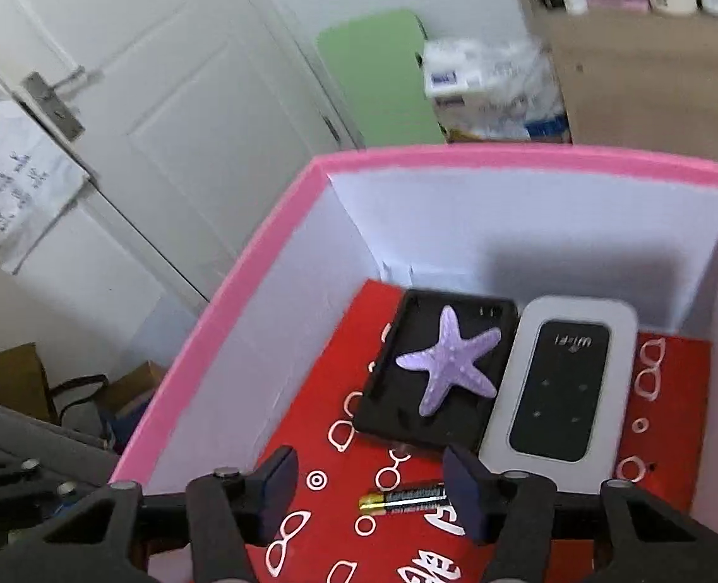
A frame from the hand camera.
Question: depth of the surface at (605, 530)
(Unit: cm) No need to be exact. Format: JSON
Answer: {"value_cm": 7}

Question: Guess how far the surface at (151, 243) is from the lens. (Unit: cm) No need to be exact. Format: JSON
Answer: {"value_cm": 112}

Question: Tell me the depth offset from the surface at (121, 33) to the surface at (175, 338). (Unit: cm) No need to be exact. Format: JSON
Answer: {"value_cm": 27}

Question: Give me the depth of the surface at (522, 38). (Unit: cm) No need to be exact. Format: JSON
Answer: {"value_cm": 109}

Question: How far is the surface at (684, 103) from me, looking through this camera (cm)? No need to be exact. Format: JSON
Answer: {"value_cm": 69}

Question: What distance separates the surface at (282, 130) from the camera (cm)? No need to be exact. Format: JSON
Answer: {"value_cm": 141}

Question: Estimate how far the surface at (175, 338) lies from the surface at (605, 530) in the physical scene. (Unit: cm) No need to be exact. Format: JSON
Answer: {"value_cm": 126}

